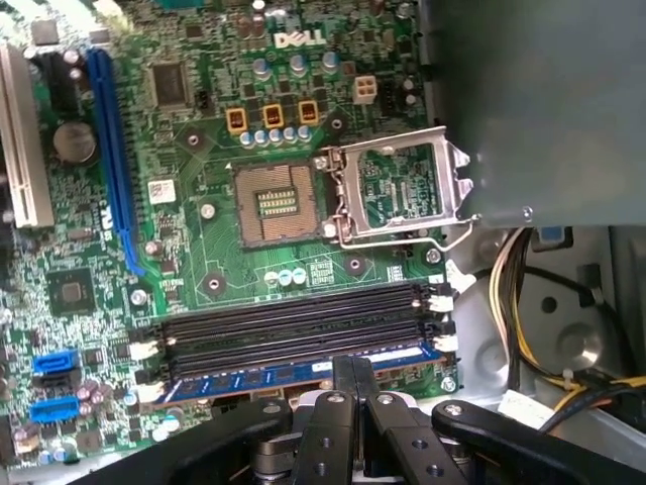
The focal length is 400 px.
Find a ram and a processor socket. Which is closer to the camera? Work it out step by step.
Ram: pixel (251, 379), depth ≈ 18.9 cm
Processor socket: pixel (277, 202), depth ≈ 21.0 cm
Compare the depths: 18.9 < 21.0
Answer: ram
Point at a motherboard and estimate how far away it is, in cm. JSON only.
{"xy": [202, 253], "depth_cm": 20.8}
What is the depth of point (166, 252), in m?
0.207
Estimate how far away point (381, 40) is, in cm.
21.2
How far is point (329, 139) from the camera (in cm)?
21.2
